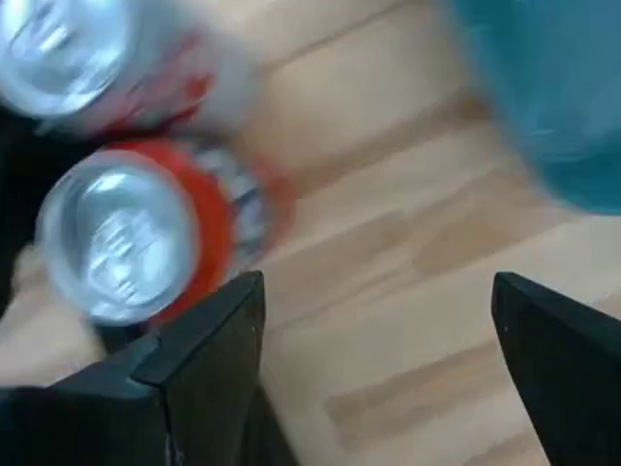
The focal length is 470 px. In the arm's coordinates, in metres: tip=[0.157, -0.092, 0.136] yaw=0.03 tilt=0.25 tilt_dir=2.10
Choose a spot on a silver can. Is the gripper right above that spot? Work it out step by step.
Silver can: at (51, 22)
Where the gripper would land: (391, 208)
Gap right in the picture ≈ -0.097 m
Gap up in the picture ≈ 0.070 m
Picture right, in the arm's axes = (cos(yaw), sin(yaw)) = (cos(0.03), sin(0.03)) = (1.000, 0.030)
Picture up, in the arm's axes = (-sin(yaw), cos(yaw)) = (-0.030, 1.000)
Move = gap right · picture right + gap up · picture up = -0.097 · (1.000, 0.030) + 0.070 · (-0.030, 1.000) = (-0.099, 0.067) m
Goal = tip + move = (0.157, -0.092) + (-0.099, 0.067) = (0.058, -0.025) m
Length of the move = √((-0.099)² + 0.067²) = 0.120 m
Lined up (within 0.02 m)? 0.120 ≥ 0.02, so no
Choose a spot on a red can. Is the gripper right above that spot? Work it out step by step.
Red can: at (132, 240)
Where the gripper would land: (391, 208)
Gap right in the picture ≈ -0.081 m
Gap up in the picture ≈ 0.004 m
Picture right, in the arm's axes = (cos(yaw), sin(yaw)) = (cos(0.03), sin(0.03)) = (1.000, 0.030)
Picture up, in the arm's axes = (-sin(yaw), cos(yaw)) = (-0.030, 1.000)
Move = gap right · picture right + gap up · picture up = -0.081 · (1.000, 0.030) + 0.004 · (-0.030, 1.000) = (-0.081, 0.002) m
Goal = tip + move = (0.157, -0.092) + (-0.081, 0.002) = (0.076, -0.090) m
Length of the move = √((-0.081)² + 0.002²) = 0.081 m
Lined up (within 0.02 m)? 0.081 ≥ 0.02, so no
